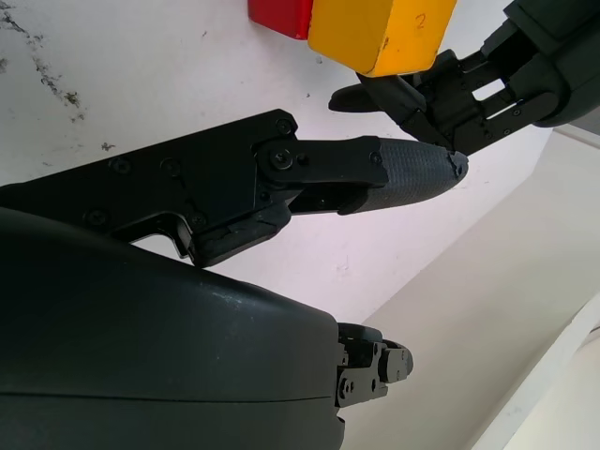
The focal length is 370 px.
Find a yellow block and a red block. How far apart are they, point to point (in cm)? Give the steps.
Yellow block: pixel (380, 37), depth: about 16.9 cm
Red block: pixel (284, 16), depth: about 18.8 cm
Offset in the image plane: about 5.0 cm
Depth offset = 18.8 - 16.9 = 1.9 cm
Distance = sqrt(offset in the image plane^2 + depth offset^2) = sqrt(5.0^2 + 1.9^2) = 5.3 cm
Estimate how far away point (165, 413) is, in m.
0.060
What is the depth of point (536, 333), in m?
0.743
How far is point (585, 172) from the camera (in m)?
0.941
